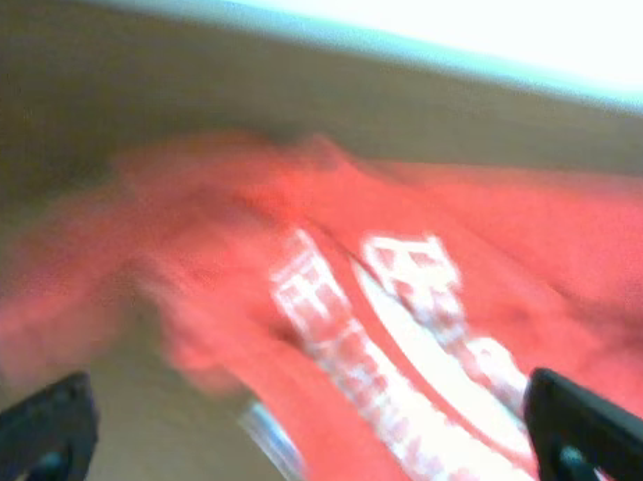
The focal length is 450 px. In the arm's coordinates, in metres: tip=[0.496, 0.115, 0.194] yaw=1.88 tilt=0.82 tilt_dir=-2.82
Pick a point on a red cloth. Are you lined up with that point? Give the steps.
Red cloth: at (586, 268)
Going straight down, the gripper lands at: (315, 404)
Gap right in the picture ≈ 0.190 m
Gap up in the picture ≈ 0.089 m
Picture right, in the arm's axes = (cos(yaw), sin(yaw)) = (cos(1.88), sin(1.88)) = (-0.304, 0.953)
Picture up, in the arm's axes = (-sin(yaw), cos(yaw)) = (-0.953, -0.304)
Move = gap right · picture right + gap up · picture up = 0.190 · (-0.304, 0.953) + 0.089 · (-0.953, -0.304) = (-0.143, 0.154) m
Goal = tip + move = (0.496, 0.115) + (-0.143, 0.154) = (0.353, 0.269) m
Length of the move = √((-0.143)² + 0.154²) = 0.210 m
Lined up (within 0.02 m)? 0.210 ≥ 0.02, so no
